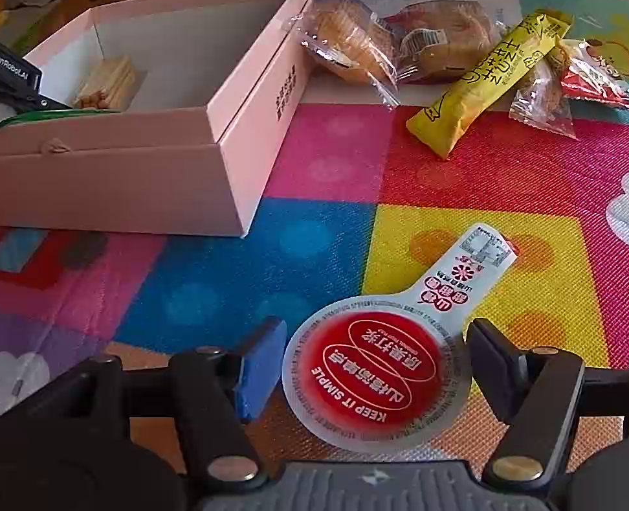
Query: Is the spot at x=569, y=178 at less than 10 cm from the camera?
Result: no
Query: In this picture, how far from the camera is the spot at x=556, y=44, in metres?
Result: 0.262 m
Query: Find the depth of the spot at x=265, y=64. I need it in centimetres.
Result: 23.9 cm
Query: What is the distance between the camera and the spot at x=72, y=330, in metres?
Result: 0.199 m
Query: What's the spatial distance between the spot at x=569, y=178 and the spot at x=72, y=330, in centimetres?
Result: 25.6 cm
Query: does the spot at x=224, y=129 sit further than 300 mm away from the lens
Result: no
